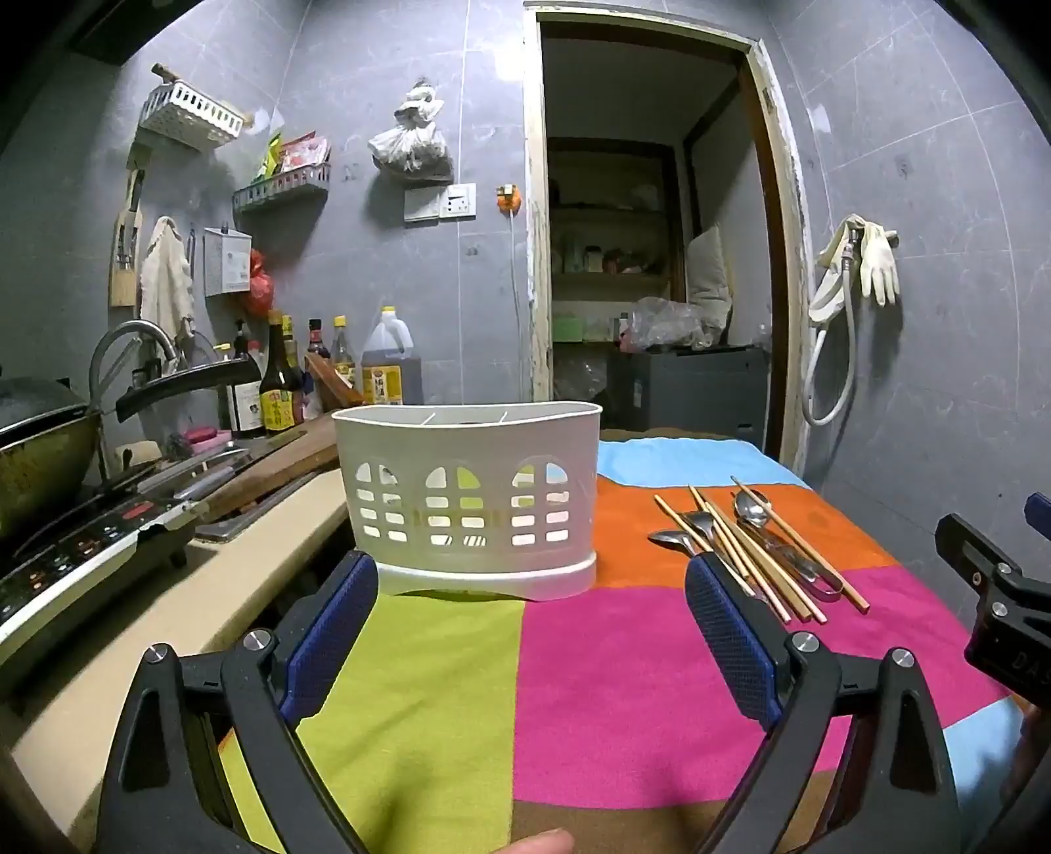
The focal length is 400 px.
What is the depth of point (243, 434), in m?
0.71
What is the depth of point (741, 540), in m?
0.31
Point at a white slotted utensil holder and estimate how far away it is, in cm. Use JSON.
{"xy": [469, 500], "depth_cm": 24.9}
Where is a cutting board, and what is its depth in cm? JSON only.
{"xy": [277, 461], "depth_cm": 49.6}
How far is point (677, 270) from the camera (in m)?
1.94
